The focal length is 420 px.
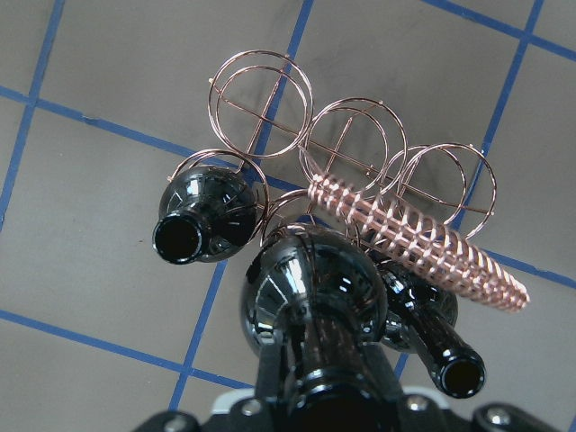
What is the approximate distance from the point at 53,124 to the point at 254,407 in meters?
0.436

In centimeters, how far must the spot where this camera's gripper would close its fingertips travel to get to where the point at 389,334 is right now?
17.5

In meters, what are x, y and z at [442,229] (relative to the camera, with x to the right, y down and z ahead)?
(0.054, 0.006, 0.149)

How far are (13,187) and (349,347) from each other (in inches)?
17.69

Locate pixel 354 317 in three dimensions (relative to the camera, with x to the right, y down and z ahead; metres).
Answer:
(0.027, 0.046, 0.183)

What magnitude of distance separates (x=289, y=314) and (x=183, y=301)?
0.317 metres

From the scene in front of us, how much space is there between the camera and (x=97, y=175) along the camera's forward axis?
0.450 m

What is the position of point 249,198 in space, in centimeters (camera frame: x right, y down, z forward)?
(-3.2, -1.1, 30.8)

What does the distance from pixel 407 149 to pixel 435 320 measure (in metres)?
0.198

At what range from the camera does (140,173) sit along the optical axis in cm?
45.1

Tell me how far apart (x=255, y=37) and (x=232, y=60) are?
0.036 m

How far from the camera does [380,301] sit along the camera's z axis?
0.678 ft

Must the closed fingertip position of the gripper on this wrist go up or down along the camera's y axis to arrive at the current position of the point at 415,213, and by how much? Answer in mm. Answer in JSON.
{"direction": "up", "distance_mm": 60}

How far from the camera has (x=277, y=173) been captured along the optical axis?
455mm

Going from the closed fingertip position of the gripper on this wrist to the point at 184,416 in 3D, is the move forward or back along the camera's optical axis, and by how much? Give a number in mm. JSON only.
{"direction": "back", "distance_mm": 53}

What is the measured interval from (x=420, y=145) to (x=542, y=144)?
141 mm

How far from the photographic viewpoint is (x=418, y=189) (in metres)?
0.465

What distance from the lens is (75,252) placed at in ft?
1.507

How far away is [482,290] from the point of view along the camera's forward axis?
5.92 inches

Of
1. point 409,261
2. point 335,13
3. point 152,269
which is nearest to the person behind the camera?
point 409,261

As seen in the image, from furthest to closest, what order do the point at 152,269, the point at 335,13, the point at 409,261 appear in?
1. the point at 152,269
2. the point at 335,13
3. the point at 409,261

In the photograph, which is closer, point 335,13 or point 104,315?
point 335,13

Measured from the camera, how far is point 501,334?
49.0 cm

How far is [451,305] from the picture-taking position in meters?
0.303

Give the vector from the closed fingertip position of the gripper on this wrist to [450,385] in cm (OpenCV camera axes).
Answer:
(7.5, 3.4, 6.6)

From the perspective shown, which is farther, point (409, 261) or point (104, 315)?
point (104, 315)
